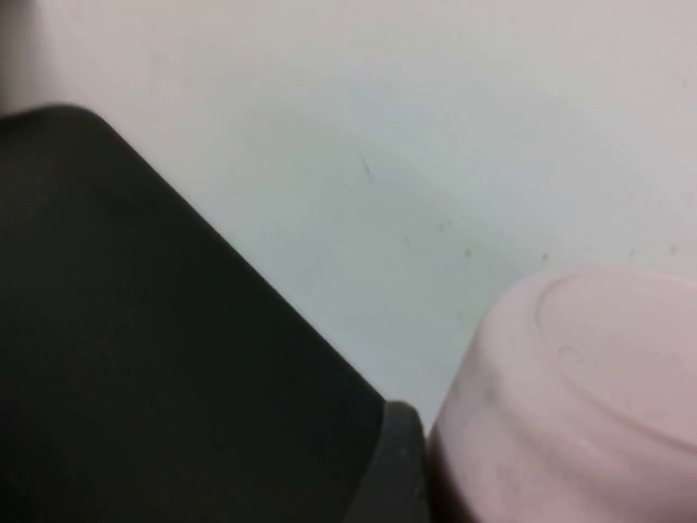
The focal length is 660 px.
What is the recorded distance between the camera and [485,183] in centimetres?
27.5

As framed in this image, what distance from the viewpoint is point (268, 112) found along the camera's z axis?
1.129 feet

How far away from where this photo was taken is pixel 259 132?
1.163ft

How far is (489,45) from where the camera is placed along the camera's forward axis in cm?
25.4

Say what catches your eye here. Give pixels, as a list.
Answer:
- cup [566,403]

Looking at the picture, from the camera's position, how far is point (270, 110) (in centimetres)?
34.2

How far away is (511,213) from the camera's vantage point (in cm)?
27.3

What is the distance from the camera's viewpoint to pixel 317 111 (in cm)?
32.1
